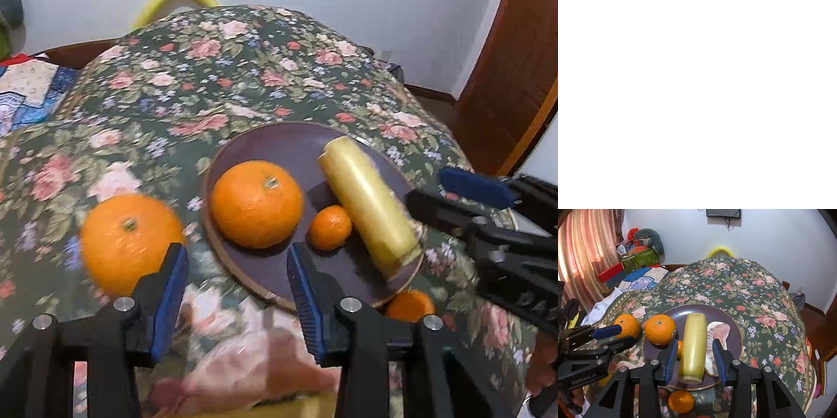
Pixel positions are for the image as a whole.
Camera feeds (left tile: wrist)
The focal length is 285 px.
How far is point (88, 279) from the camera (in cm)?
16.0
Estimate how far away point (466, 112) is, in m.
1.653
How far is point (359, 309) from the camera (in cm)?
7.1
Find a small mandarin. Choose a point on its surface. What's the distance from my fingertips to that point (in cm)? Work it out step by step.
Where the fingertips would meet: at (238, 252), depth ≈ 13.1 cm
Small mandarin: at (329, 226), depth ≈ 18.8 cm
Forward = object depth - fingertip depth = 18.8 - 13.1 = 5.7 cm
Right of the fingertips ≈ 6.3 cm
Down from the fingertips ≈ -0.1 cm
Total distance = sqrt(forward^2 + right^2 + down^2) = sqrt(5.7^2 + 6.3^2 + (-0.1)^2) = 8.5 cm
